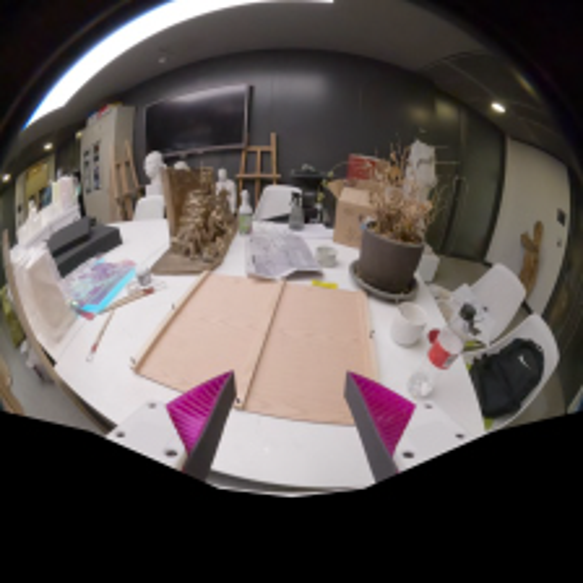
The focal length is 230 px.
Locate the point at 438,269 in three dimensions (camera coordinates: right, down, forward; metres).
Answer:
(1.978, -0.284, 2.624)

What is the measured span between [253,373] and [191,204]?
74.3cm

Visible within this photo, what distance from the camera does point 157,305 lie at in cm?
62.6

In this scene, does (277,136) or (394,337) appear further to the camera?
(277,136)

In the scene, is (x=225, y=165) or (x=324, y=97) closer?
(x=324, y=97)

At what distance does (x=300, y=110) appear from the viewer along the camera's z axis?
6.473ft

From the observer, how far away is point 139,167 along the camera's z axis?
224.8 centimetres

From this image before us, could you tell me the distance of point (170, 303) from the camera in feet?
2.113

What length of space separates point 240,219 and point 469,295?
1490 millimetres

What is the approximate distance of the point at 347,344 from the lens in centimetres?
55.0

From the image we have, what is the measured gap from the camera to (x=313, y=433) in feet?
1.181

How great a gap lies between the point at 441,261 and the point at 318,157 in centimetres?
227.7

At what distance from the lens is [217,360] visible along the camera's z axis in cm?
48.4

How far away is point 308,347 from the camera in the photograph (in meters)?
0.539

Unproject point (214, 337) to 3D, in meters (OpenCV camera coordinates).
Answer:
(-0.198, 0.118, 0.544)

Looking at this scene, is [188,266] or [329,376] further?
[188,266]

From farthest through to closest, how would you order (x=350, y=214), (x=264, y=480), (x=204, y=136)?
1. (x=204, y=136)
2. (x=350, y=214)
3. (x=264, y=480)

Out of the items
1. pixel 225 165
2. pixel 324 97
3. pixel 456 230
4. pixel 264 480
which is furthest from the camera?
pixel 456 230

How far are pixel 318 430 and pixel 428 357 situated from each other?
0.858ft

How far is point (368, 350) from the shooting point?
0.525 m

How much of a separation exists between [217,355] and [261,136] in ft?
8.380

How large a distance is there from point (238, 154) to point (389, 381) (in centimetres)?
271.2

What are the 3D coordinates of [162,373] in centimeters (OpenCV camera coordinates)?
(-29.7, 19.0, 43.1)
